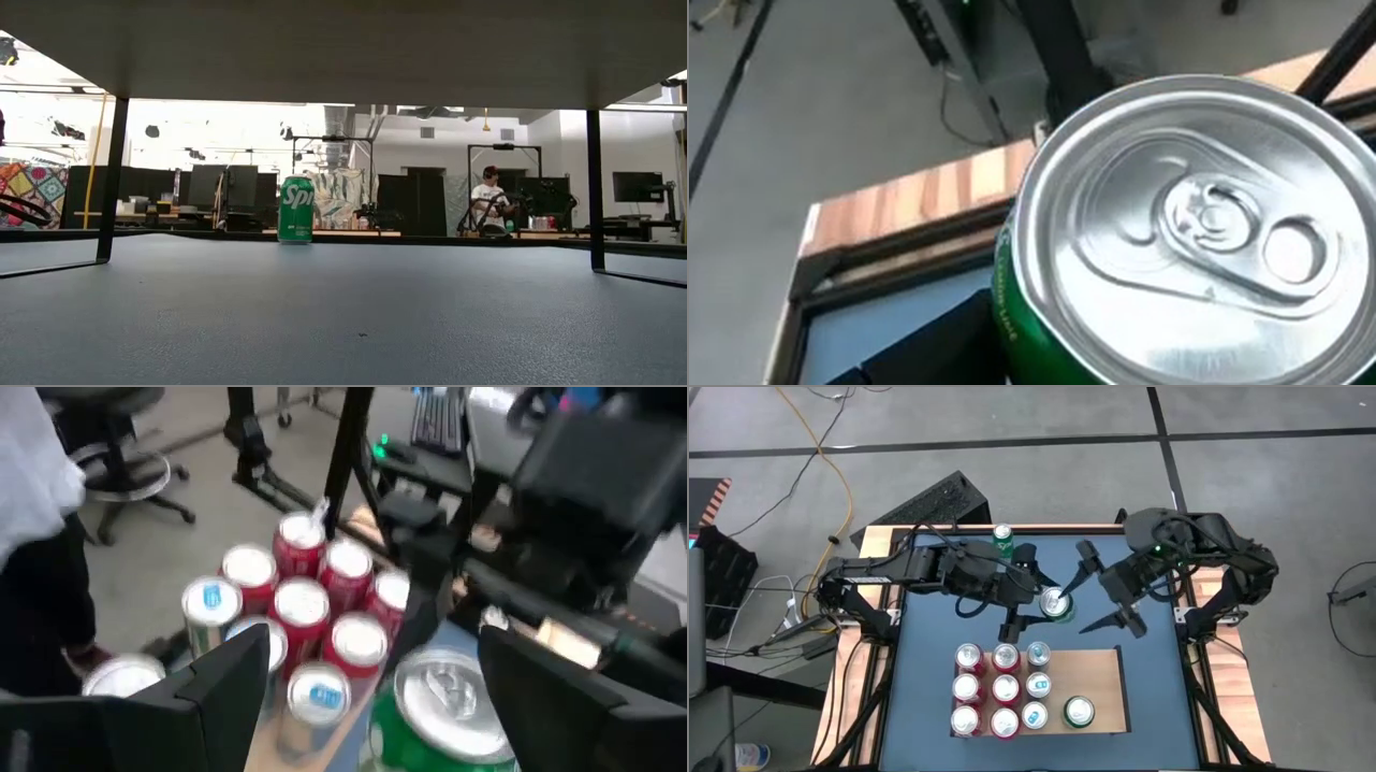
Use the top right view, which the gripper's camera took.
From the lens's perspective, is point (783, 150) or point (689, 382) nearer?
point (689, 382)

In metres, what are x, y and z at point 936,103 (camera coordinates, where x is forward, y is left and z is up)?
(2.558, 0.367, 0.350)

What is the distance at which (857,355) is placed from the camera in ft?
2.131

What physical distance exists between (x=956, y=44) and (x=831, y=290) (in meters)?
1.148

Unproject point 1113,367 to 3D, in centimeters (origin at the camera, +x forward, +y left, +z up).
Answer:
(8.8, -1.2, -2.5)

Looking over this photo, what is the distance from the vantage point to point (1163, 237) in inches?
3.91

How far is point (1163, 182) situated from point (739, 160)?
2865 millimetres

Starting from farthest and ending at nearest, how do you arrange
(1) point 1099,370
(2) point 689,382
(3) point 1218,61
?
1. (3) point 1218,61
2. (2) point 689,382
3. (1) point 1099,370

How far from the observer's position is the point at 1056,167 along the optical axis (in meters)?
0.106

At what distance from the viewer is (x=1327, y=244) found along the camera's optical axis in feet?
0.319

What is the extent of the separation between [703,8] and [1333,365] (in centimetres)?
451.9

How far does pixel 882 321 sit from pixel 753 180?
2.130 m

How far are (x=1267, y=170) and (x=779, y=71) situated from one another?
3.365 m

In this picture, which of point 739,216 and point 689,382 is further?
point 739,216

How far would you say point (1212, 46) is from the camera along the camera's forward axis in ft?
7.288

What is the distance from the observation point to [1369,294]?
9.4cm

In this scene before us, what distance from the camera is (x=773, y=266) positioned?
2176 millimetres

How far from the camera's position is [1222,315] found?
92mm

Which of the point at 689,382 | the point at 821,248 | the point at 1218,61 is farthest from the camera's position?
the point at 1218,61

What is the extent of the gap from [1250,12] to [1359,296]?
2456 millimetres

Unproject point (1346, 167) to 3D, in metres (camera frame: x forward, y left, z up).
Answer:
(0.104, -0.057, 0.005)

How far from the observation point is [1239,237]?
0.099 m

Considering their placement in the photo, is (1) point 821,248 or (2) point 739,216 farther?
(2) point 739,216
